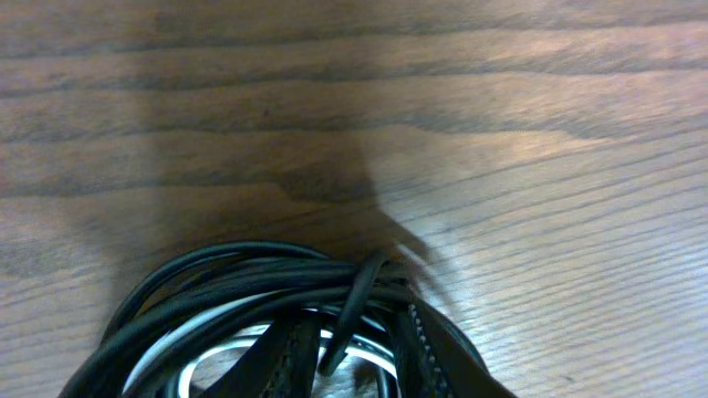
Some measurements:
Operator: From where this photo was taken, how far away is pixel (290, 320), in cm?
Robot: 8.4 centimeters.
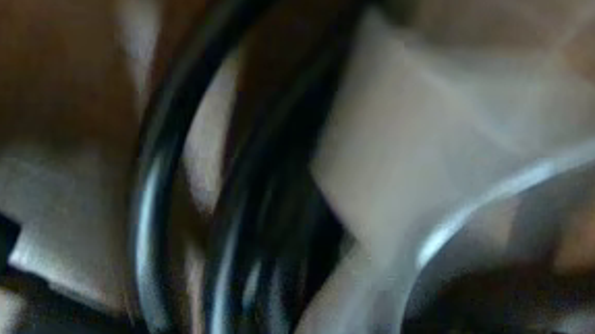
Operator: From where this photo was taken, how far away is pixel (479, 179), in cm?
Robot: 7.3 centimeters.
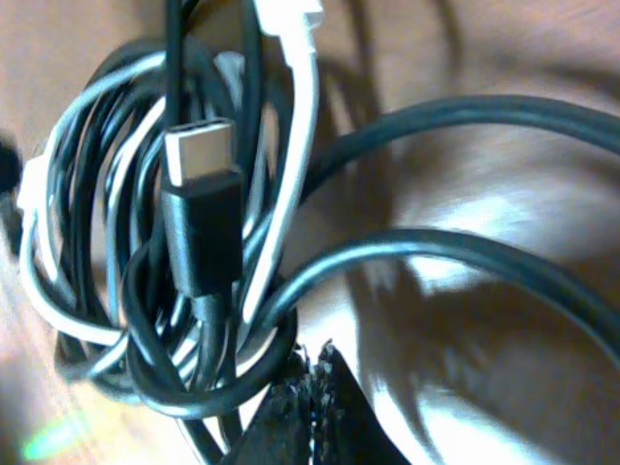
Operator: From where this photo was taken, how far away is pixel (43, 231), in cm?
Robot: 13.4 centimeters.
